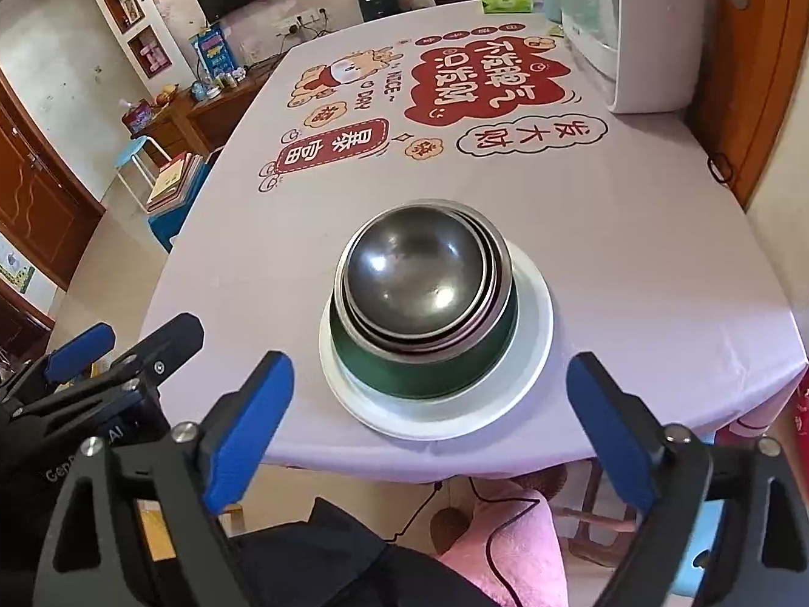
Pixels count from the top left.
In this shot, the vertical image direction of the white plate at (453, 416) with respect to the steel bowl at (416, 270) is down.
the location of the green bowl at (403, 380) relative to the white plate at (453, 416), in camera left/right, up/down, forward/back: 4.2 cm left, 3.1 cm up and 0.6 cm forward
